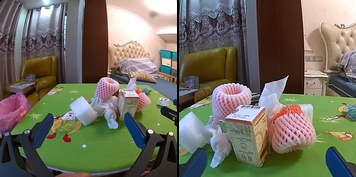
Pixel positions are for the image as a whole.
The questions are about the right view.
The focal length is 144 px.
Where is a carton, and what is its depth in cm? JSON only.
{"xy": [247, 135], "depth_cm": 22.1}
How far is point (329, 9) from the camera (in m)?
1.60
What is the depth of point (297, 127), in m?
0.23
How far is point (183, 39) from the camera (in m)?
1.73
